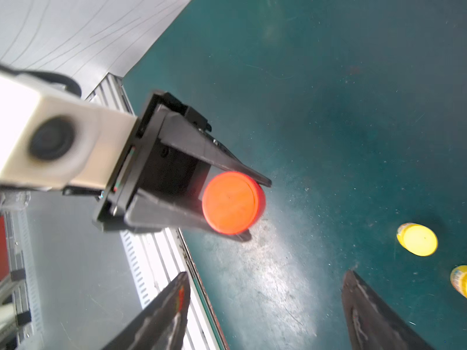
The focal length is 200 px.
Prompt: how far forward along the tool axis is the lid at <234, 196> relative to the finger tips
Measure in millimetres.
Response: 31

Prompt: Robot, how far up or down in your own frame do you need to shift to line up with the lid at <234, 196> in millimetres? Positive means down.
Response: -26

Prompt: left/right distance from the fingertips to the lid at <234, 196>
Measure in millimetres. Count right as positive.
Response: -16

